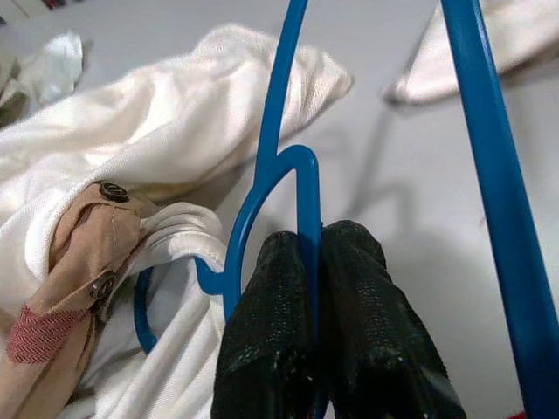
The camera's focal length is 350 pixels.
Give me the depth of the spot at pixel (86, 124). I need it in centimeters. approx. 24.6 cm
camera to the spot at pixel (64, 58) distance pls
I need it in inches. approx. 16.5 in
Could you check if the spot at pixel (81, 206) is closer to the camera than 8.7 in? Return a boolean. true
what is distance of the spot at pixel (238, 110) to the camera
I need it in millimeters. approx. 217 mm
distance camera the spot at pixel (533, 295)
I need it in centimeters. approx. 6.6 cm
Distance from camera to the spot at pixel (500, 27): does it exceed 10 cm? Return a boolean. true
